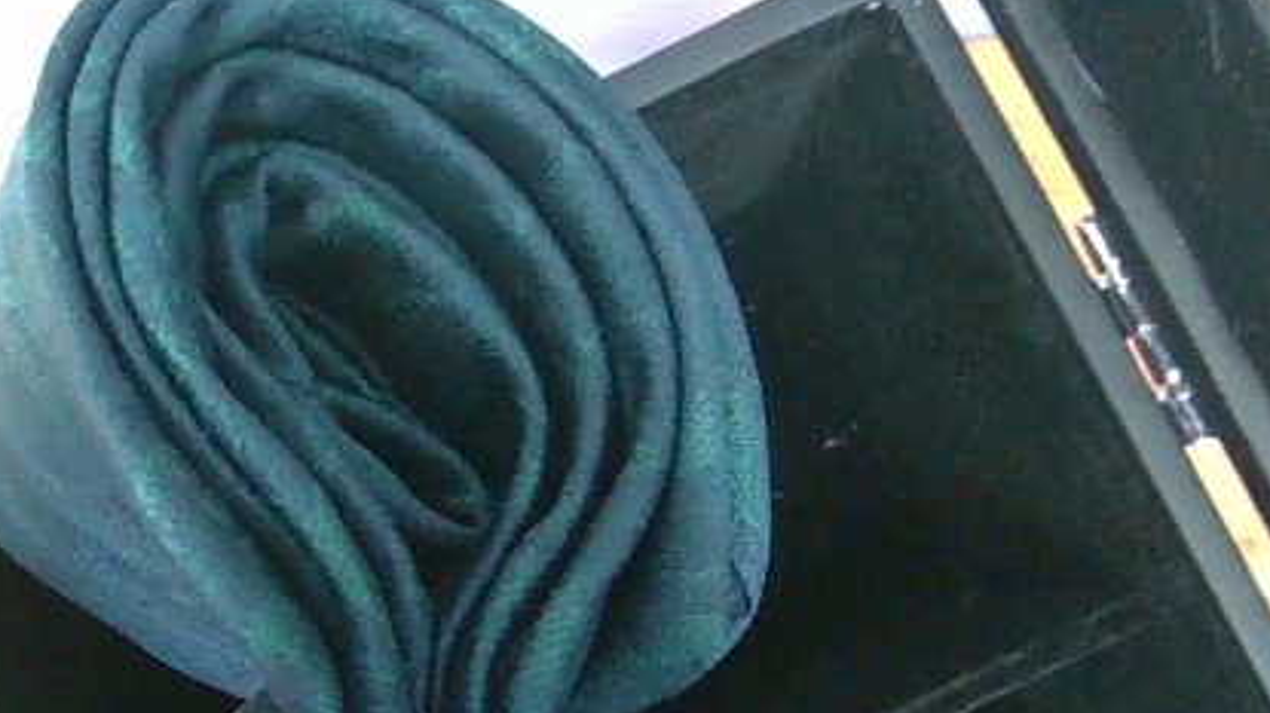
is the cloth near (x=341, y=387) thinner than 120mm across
yes
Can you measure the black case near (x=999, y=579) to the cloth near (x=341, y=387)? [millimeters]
118mm
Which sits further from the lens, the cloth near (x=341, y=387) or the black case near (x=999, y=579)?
the black case
